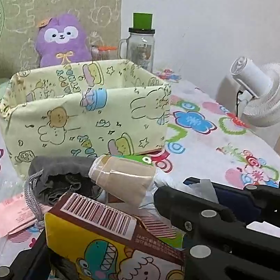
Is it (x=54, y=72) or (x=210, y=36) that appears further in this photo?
(x=210, y=36)

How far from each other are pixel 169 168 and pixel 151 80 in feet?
0.392

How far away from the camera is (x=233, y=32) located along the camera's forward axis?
74.8cm

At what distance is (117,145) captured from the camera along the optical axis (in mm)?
257

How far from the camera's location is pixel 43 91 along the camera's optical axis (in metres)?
0.320

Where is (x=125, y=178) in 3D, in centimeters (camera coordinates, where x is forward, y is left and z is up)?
(12.9, 0.9, -2.4)

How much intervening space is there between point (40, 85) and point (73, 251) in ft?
1.009

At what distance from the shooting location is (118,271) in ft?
0.224

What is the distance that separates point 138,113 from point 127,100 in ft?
0.079

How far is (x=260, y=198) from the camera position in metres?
0.102

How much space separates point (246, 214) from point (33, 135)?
20.2 centimetres

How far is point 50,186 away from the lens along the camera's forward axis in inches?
7.22

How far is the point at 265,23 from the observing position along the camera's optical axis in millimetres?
756

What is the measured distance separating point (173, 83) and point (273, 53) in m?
0.718

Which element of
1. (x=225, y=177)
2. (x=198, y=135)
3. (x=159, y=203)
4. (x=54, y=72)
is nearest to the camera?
(x=159, y=203)

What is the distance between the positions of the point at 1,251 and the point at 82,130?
0.155 meters

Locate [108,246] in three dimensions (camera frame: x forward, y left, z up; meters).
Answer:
(0.069, 0.011, -0.038)

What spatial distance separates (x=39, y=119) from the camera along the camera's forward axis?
0.197m

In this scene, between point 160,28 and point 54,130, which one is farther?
point 160,28

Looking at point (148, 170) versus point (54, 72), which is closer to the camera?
point (148, 170)

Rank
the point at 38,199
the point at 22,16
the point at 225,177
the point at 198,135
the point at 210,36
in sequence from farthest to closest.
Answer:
1. the point at 210,36
2. the point at 22,16
3. the point at 198,135
4. the point at 225,177
5. the point at 38,199

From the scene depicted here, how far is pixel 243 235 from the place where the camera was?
0.211 feet

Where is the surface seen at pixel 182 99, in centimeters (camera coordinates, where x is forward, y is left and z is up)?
(47.6, -9.8, 9.4)
